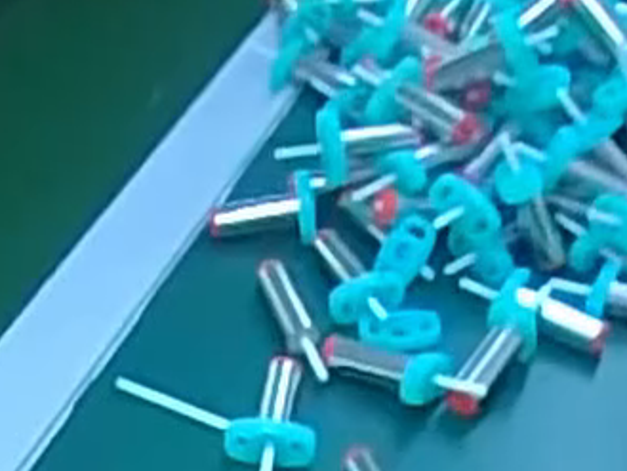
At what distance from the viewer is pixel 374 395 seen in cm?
52.9

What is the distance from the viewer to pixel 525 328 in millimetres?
538

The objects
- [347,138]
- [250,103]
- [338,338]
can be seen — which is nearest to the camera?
[338,338]

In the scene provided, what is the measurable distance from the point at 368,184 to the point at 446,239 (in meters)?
0.05

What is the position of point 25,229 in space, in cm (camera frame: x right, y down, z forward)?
(-20.6, -0.4, 102.0)

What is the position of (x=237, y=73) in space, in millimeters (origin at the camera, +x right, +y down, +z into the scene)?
(-37, -78, 696)

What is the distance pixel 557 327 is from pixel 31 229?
0.56 m

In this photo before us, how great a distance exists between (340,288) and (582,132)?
0.406 ft

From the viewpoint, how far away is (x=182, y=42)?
935mm

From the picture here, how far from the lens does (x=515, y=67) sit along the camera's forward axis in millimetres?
595

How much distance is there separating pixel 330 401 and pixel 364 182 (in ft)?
0.39

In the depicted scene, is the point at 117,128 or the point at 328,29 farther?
the point at 117,128

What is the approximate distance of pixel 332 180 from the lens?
607 mm

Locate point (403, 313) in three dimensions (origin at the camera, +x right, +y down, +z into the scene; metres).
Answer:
(0.035, 0.031, 0.553)

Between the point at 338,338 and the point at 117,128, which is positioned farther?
the point at 117,128

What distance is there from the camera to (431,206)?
0.58m

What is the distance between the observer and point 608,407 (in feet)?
1.81

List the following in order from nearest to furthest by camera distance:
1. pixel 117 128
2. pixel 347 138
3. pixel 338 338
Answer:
pixel 338 338 → pixel 347 138 → pixel 117 128

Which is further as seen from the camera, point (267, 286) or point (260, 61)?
point (260, 61)

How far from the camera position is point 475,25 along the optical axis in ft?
2.07

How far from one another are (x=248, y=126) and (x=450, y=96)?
12.0 centimetres

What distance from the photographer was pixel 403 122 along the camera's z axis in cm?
60.0

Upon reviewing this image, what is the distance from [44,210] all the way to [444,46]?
472mm
